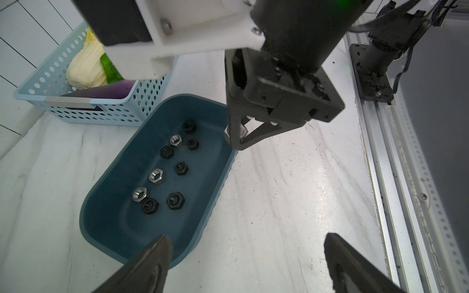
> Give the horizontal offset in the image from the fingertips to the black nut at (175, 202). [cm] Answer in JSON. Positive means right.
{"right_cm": -10.7}
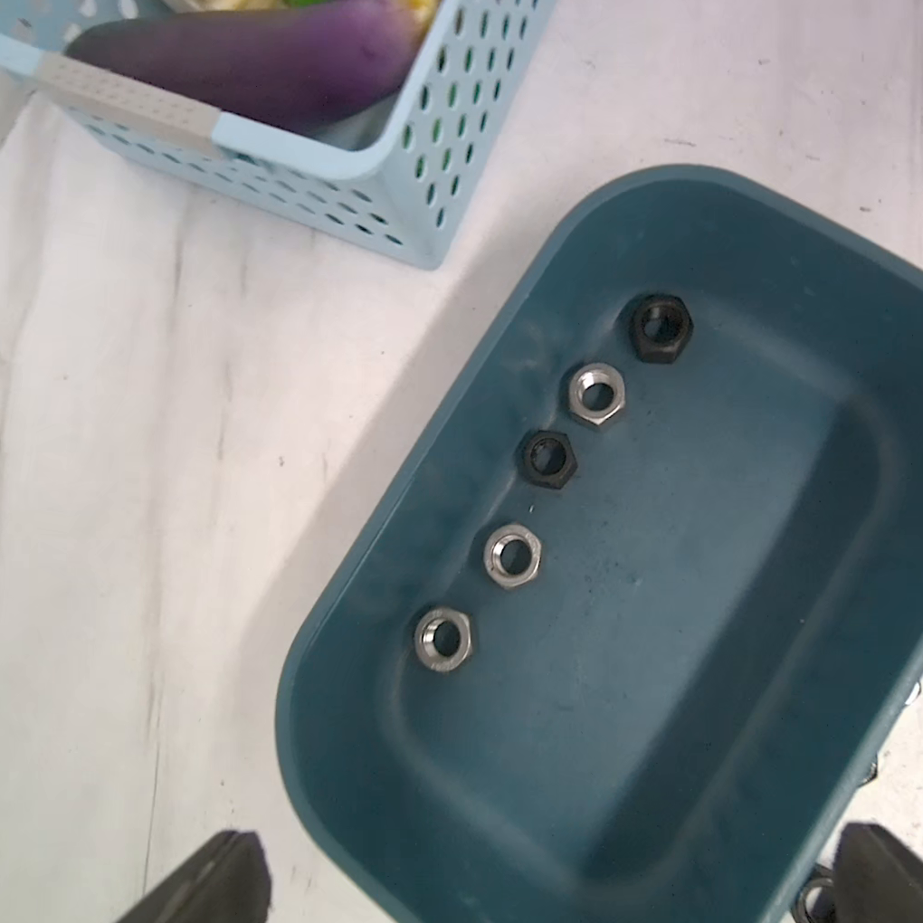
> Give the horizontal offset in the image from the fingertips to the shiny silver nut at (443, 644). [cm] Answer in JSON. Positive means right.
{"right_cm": -3.2}
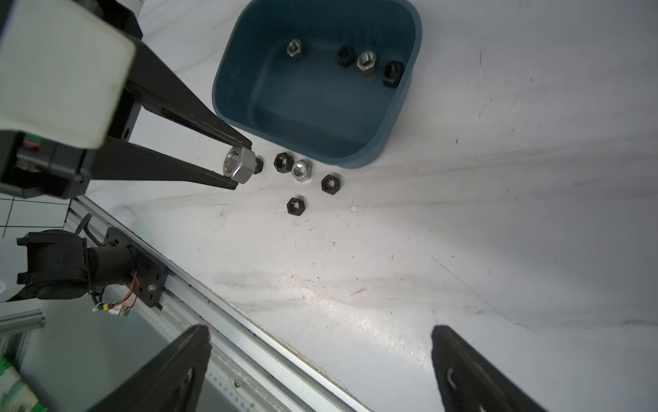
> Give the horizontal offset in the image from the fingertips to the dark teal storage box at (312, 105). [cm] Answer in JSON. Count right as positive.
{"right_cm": -1.5}
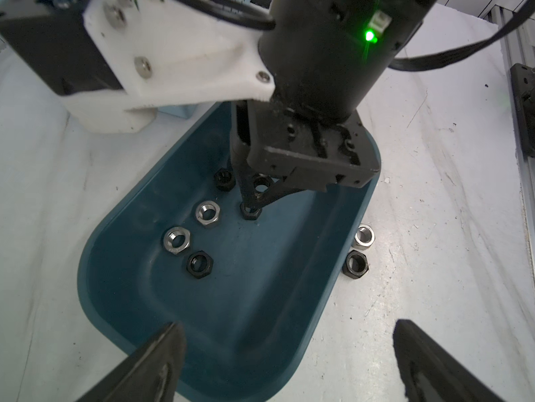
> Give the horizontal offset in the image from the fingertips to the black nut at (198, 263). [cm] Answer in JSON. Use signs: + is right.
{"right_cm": -7.5}
